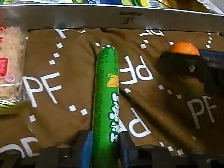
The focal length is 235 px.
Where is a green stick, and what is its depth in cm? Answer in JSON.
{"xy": [107, 101], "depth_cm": 16.4}
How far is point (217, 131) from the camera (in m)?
0.184
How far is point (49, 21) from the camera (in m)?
0.193
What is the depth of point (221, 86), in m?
0.136
